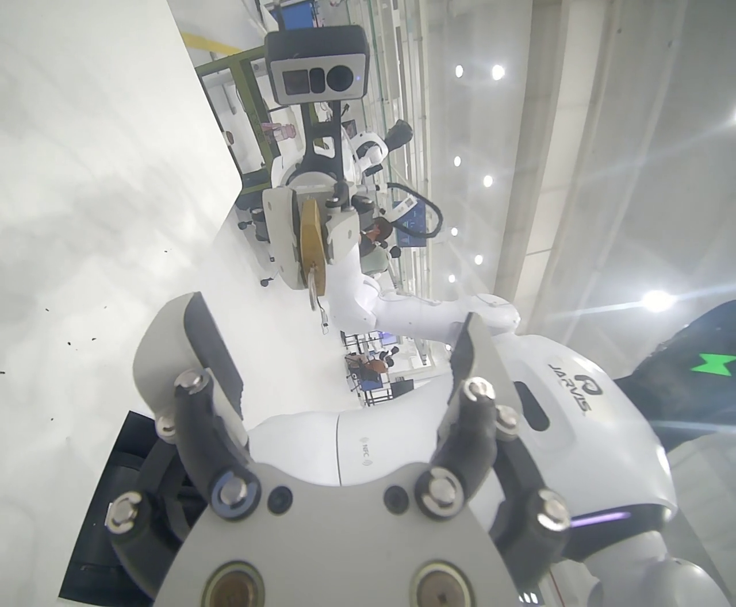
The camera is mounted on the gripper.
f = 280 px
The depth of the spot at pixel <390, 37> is 392.2 centimeters.
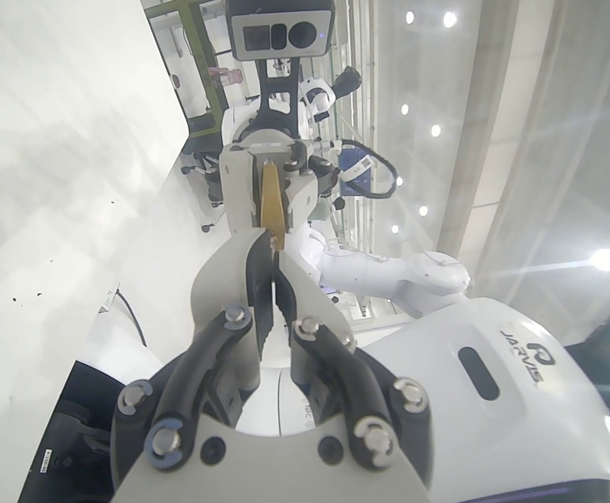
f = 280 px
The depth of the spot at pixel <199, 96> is 243.2 centimeters.
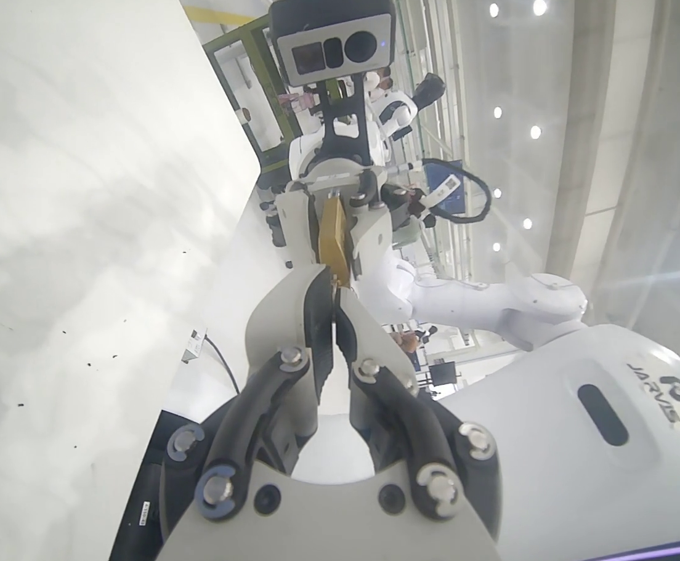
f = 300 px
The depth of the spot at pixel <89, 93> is 26.0 centimeters.
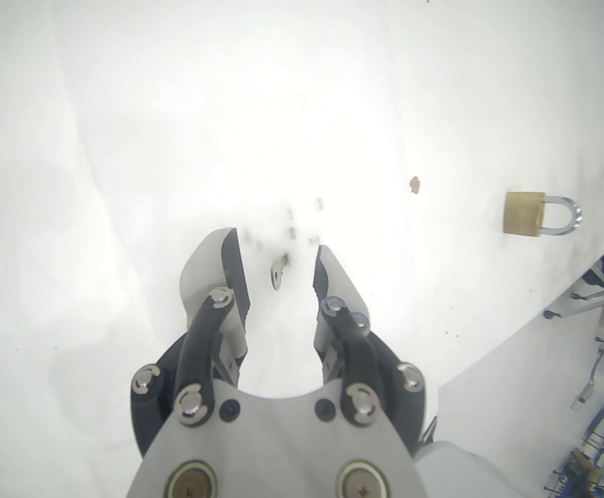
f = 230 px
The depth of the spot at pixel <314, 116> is 14.8 centimeters.
